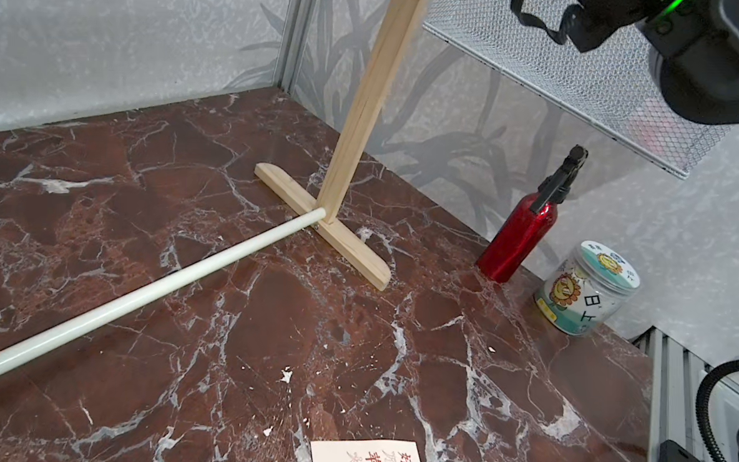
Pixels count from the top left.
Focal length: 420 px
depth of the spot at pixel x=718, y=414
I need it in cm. roughly 55.1 cm
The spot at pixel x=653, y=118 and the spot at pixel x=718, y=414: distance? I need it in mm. roughly 354 mm
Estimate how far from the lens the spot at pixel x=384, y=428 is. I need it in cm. roughly 35.0 cm
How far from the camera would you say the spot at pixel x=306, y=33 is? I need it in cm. roughly 78.8 cm
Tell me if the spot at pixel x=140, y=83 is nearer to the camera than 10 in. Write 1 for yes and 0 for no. 0
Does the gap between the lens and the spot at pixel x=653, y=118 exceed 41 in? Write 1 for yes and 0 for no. 0
